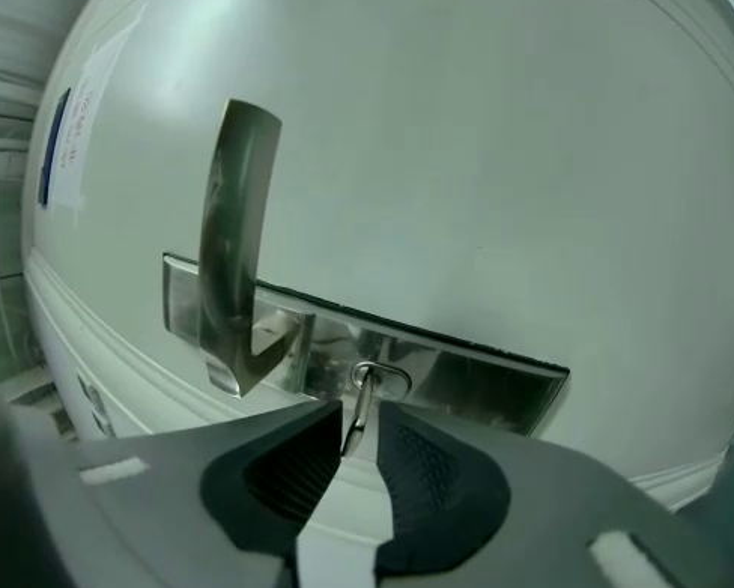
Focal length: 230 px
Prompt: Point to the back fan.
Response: The camera can't see the back fan from here.

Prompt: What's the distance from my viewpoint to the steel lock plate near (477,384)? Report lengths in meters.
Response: ~0.126 metres

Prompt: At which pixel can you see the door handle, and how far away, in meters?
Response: (235,241), 0.075 metres

